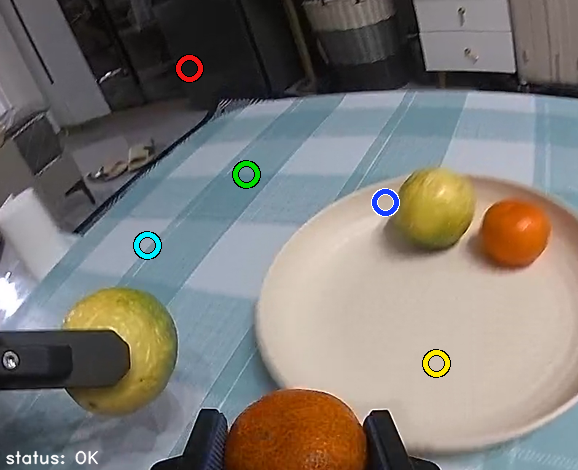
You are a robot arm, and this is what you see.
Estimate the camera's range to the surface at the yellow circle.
From where the picture was taken, the surface at the yellow circle is about 20.3 cm away.
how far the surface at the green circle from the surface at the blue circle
The distance separating the surface at the green circle and the surface at the blue circle is roughly 17.3 cm.
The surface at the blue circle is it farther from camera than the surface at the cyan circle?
no
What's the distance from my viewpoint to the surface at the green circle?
The distance between the lens and the surface at the green circle is 43.0 cm.
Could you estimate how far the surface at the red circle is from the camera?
Seen from the camera, the surface at the red circle lies at a depth of 205.2 cm.
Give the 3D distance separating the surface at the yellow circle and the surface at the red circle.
The actual distance between the surface at the yellow circle and the surface at the red circle is close to 212.3 cm.
